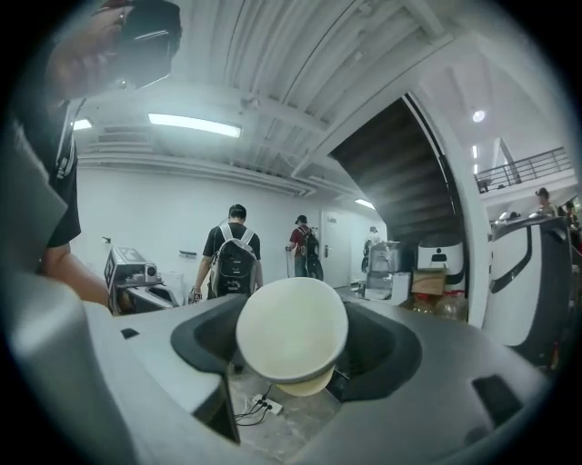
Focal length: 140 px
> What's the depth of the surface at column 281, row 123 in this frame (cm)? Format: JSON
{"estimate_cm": 156.4}
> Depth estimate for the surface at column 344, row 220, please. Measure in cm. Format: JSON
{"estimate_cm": 373.6}
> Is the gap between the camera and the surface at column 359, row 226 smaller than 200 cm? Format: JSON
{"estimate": false}
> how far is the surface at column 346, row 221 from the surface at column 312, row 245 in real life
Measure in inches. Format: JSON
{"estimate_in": 77.4}
